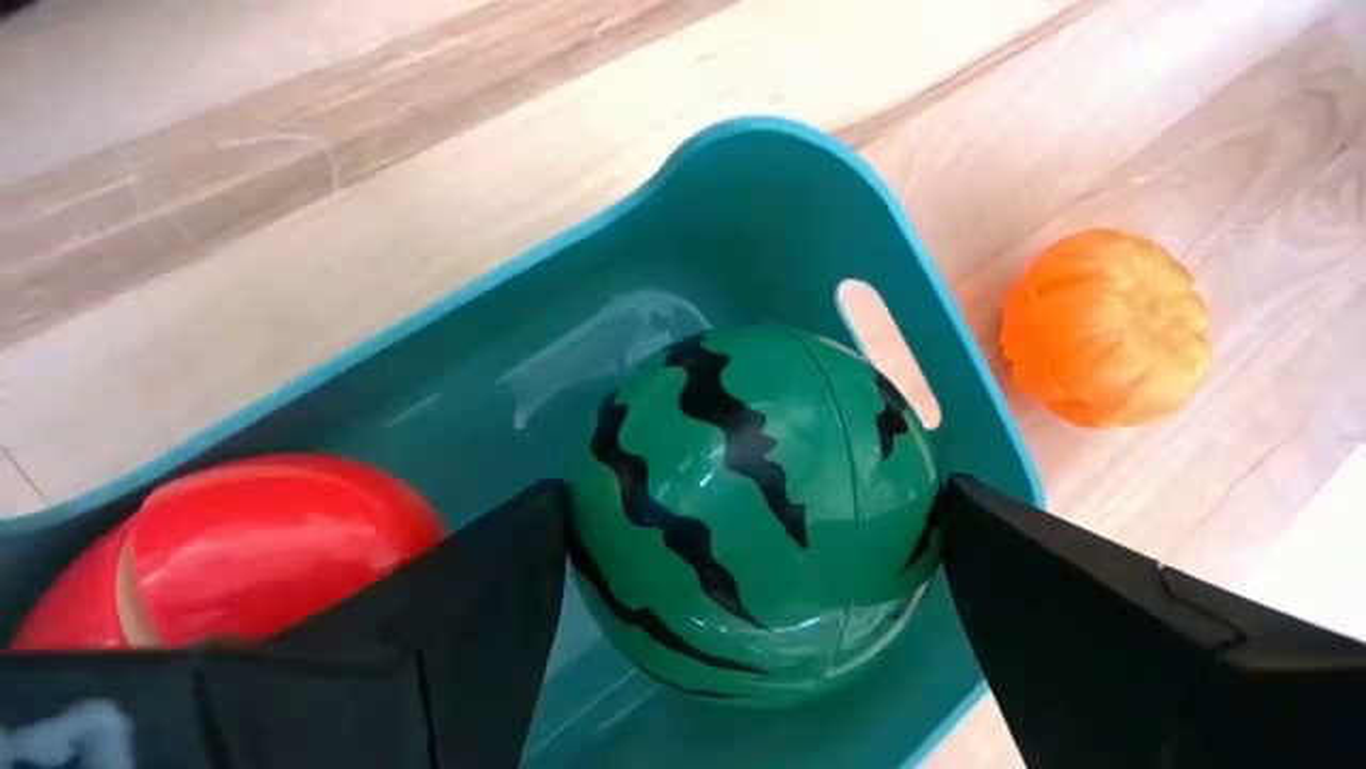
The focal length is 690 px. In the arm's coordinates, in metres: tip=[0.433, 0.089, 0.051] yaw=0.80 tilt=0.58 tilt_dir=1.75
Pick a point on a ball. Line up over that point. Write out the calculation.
Ball: pixel (908, 524)
Where the gripper would land: (753, 505)
Error right in the picture ≈ 0.011 m
Error up in the picture ≈ -0.002 m
Picture right, in the arm's axes = (cos(yaw), sin(yaw)) = (cos(0.80), sin(0.80)) = (0.697, 0.717)
Picture up, in the arm's axes = (-sin(yaw), cos(yaw)) = (-0.717, 0.697)
Move = error right · picture right + error up · picture up = 0.011 · (0.697, 0.717) + (-0.002) · (-0.717, 0.697) = (0.009, 0.006) m
Target = tip + move = (0.433, 0.089) + (0.009, 0.006) = (0.442, 0.095) m
Length of the move = √(0.009² + 0.006²) = 0.011 m
Lined up before the move (within 0.02 m)? 0.011 < 0.02, so yes
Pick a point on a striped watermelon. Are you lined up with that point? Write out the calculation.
Striped watermelon: pixel (745, 503)
Where the gripper would land: (753, 505)
Error right in the picture ≈ -0.011 m
Error up in the picture ≈ 0.002 m
Picture right, in the arm's axes = (cos(yaw), sin(yaw)) = (cos(0.80), sin(0.80)) = (0.697, 0.717)
Picture up, in the arm's axes = (-sin(yaw), cos(yaw)) = (-0.717, 0.697)
Move = error right · picture right + error up · picture up = -0.011 · (0.697, 0.717) + 0.002 · (-0.717, 0.697) = (-0.009, -0.006) m
Target = tip + move = (0.433, 0.089) + (-0.009, -0.006) = (0.424, 0.083) m
Length of the move = √((-0.009)² + (-0.006)²) = 0.011 m
Lined up (within 0.02 m)? 0.011 < 0.02, so yes
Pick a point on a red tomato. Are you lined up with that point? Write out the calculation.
Red tomato: pixel (235, 543)
Where the gripper would land: (753, 505)
Error right in the picture ≈ -0.069 m
Error up in the picture ≈ -0.003 m
Picture right, in the arm's axes = (cos(yaw), sin(yaw)) = (cos(0.80), sin(0.80)) = (0.697, 0.717)
Picture up, in the arm's axes = (-sin(yaw), cos(yaw)) = (-0.717, 0.697)
Move = error right · picture right + error up · picture up = -0.069 · (0.697, 0.717) + (-0.003) · (-0.717, 0.697) = (-0.046, -0.052) m
Target = tip + move = (0.433, 0.089) + (-0.046, -0.052) = (0.387, 0.037) m
Length of the move = √((-0.046)² + (-0.052)²) = 0.069 m
Lined up (within 0.02 m)? 0.069 ≥ 0.02, so no
